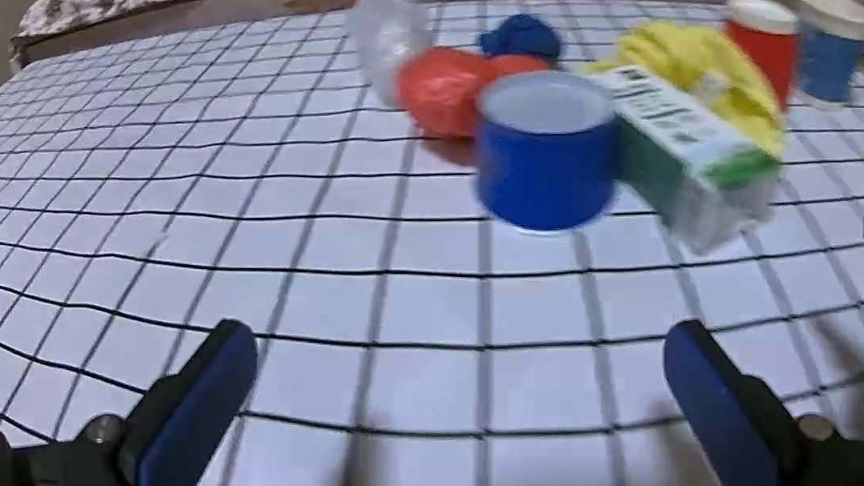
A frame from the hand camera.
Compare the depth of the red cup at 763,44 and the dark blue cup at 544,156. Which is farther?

The red cup, it's more distant.

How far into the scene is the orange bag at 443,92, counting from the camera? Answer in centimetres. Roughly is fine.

Approximately 26 cm.

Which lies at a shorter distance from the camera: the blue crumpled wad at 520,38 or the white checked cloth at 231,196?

That's the white checked cloth.

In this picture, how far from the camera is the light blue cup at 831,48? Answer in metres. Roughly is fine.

The camera is 0.27 m from the light blue cup at 831,48.

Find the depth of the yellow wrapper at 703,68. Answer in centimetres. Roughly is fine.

Approximately 28 cm.

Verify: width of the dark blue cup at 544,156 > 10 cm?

nope

